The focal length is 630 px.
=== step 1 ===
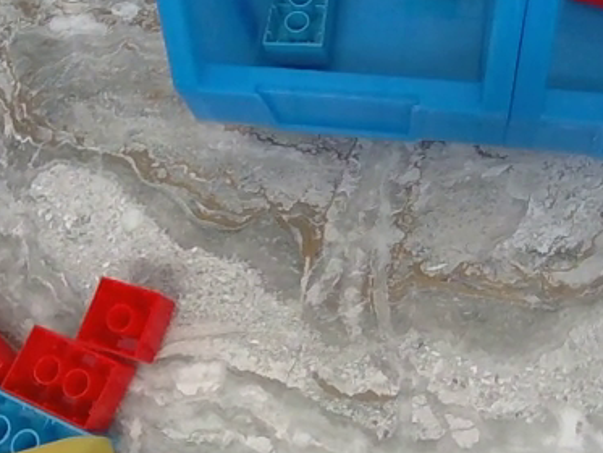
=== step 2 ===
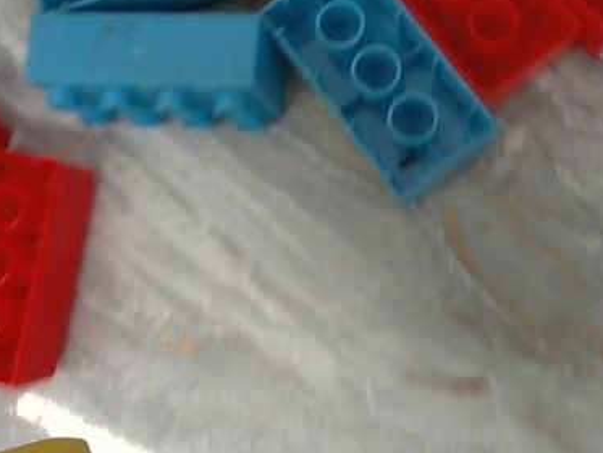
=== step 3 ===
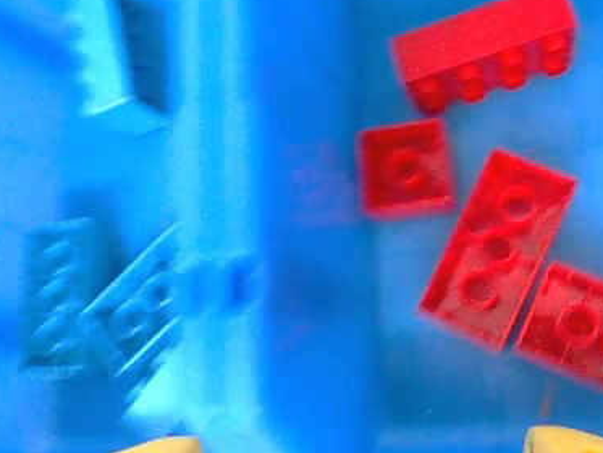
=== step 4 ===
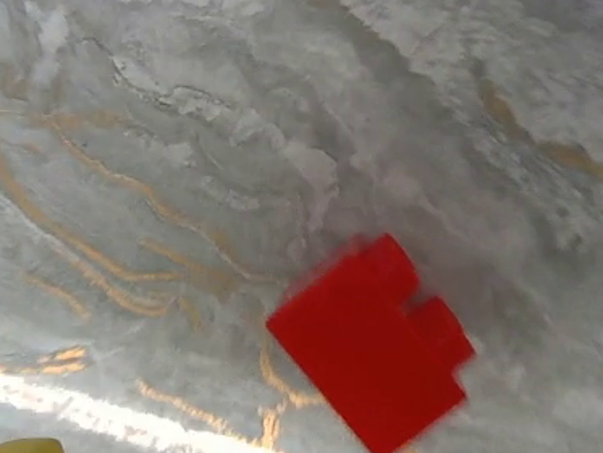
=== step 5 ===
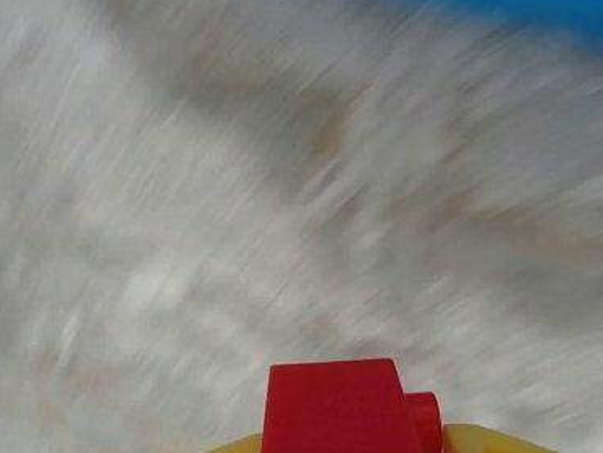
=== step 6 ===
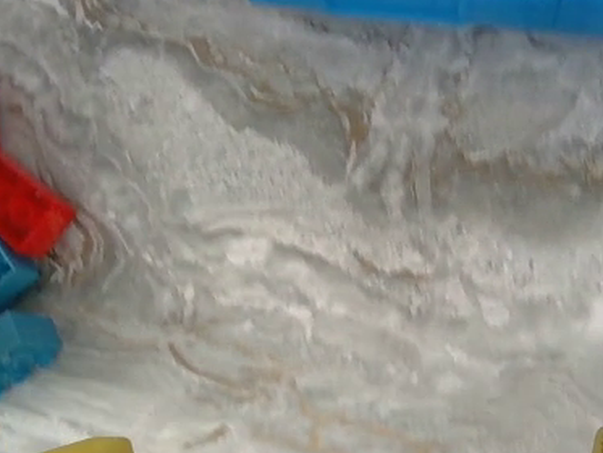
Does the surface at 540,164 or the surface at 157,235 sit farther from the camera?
the surface at 157,235
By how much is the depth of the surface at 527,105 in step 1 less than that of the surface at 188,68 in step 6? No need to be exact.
10 centimetres
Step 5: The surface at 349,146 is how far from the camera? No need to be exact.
approximately 23 centimetres
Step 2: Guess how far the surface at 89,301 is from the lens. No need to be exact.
approximately 20 centimetres
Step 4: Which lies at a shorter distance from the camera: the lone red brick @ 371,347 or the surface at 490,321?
the lone red brick @ 371,347
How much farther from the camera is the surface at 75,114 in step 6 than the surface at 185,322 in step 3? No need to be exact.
22 centimetres
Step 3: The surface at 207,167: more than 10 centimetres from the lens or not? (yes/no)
yes
